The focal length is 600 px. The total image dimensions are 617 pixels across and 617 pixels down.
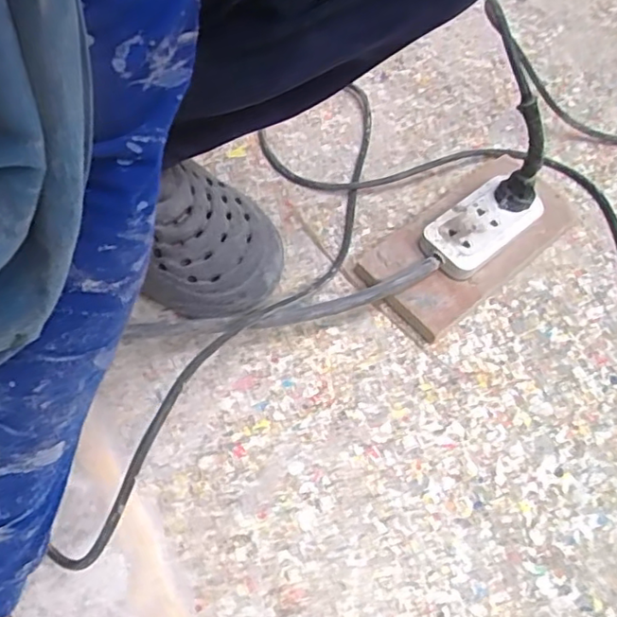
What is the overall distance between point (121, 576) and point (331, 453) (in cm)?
17.9

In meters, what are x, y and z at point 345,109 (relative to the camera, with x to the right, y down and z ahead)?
(0.042, -0.223, 0.670)

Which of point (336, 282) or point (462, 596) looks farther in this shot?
point (336, 282)

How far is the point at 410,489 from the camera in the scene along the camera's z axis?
47.3 centimetres

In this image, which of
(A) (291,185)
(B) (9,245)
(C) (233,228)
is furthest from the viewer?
(A) (291,185)

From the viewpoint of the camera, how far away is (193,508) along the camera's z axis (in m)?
0.457

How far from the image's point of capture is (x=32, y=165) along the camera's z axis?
0.675ft

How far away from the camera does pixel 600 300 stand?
1.860 feet

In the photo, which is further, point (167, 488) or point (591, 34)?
point (591, 34)

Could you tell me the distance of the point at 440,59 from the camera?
0.723 metres

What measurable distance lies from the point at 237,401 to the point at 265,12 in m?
0.322

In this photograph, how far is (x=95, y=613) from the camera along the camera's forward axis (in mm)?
417

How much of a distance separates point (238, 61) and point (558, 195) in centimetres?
44.3

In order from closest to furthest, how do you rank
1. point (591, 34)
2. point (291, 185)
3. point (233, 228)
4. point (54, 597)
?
point (54, 597) → point (233, 228) → point (291, 185) → point (591, 34)

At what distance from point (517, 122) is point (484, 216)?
179 millimetres

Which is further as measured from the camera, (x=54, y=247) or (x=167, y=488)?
(x=167, y=488)

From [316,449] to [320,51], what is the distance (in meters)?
0.309

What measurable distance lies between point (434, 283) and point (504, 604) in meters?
0.265

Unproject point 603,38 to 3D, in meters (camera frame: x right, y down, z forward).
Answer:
(0.382, -0.350, 0.775)

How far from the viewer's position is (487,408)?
19.88 inches

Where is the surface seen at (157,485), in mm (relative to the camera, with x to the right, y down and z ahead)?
(-117, 138, 464)

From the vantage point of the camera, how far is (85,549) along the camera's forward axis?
0.437m

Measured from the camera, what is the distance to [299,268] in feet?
1.870
